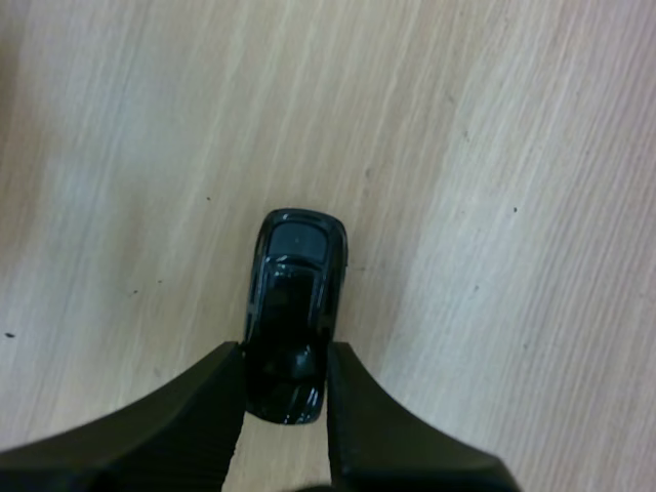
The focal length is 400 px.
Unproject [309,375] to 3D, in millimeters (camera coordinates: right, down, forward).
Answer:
(-6, 37, 118)

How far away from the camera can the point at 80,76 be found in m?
0.127

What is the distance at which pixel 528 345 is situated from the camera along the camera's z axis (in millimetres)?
141

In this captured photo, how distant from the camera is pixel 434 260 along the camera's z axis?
0.137 m

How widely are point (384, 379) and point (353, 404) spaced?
6.4 centimetres

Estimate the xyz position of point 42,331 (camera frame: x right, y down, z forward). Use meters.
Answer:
(-0.096, 0.027, 0.132)

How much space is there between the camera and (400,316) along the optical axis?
138 millimetres

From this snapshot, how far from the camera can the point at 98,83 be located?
0.417 feet

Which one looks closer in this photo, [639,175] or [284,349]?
[284,349]

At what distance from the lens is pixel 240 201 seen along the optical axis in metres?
0.132

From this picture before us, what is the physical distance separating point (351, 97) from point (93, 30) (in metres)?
0.085

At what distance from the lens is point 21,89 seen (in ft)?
0.413

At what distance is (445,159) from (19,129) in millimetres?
139

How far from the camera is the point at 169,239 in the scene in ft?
0.432

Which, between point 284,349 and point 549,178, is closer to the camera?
point 284,349

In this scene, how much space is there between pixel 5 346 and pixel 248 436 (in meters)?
0.087

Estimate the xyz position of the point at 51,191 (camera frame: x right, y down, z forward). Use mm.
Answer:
(-91, -19, 129)

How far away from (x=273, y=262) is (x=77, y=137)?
0.078 metres

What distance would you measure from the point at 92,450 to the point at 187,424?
0.021m

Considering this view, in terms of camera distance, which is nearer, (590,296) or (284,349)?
(284,349)

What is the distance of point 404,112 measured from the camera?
0.435 ft
